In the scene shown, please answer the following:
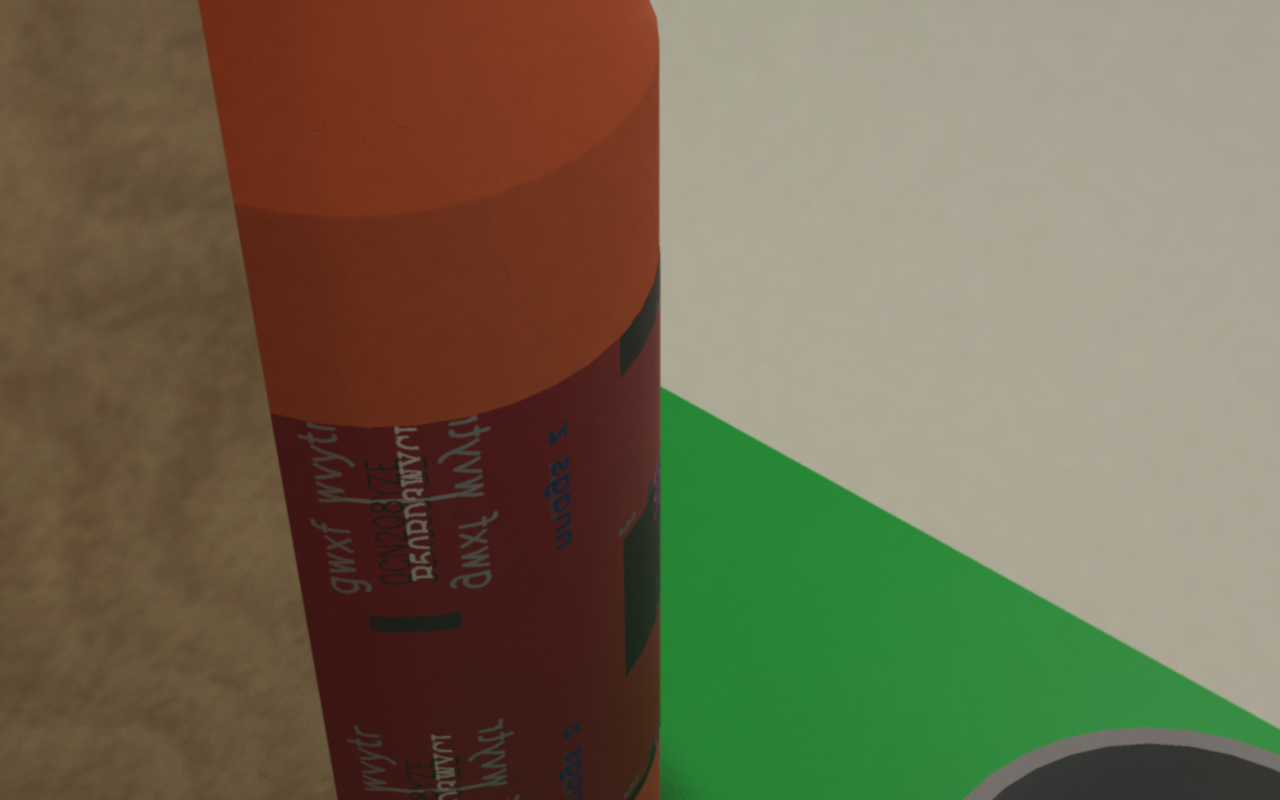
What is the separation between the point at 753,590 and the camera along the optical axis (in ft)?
1.505

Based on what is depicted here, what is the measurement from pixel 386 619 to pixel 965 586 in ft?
0.615

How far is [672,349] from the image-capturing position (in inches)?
65.25

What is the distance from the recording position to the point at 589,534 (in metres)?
0.311

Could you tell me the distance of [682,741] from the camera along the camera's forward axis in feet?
1.406

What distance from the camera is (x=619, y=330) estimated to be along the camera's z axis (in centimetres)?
29.2

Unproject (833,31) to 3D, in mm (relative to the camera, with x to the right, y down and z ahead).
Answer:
(183, -349, 1987)

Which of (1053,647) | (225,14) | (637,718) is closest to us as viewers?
(225,14)

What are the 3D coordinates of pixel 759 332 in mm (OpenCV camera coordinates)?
(95, -54, 1671)

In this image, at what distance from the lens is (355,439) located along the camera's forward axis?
0.282 meters

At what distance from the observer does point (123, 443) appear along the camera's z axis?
0.204 m

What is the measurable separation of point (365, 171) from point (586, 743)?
4.91 inches

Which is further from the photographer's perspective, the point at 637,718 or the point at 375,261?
the point at 637,718

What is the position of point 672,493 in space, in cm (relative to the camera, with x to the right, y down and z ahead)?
(0.7, 2.1, 48.1)

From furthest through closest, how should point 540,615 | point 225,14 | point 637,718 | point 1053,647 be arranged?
point 1053,647 > point 637,718 > point 540,615 > point 225,14

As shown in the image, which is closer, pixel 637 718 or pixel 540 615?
pixel 540 615

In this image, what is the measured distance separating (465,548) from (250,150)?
7.1cm

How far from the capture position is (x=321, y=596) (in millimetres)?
306

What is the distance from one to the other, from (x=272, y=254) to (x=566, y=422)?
0.051 meters

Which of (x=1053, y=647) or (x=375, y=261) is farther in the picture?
(x=1053, y=647)

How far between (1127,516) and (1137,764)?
4.068ft

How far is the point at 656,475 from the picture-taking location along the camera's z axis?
331mm

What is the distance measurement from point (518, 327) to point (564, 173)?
2.3 centimetres
